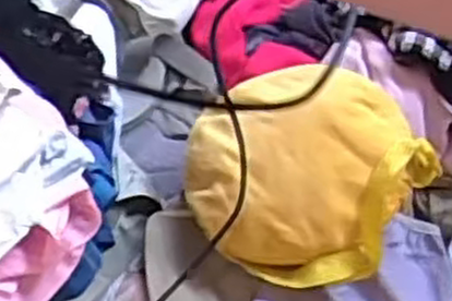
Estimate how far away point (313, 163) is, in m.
0.636
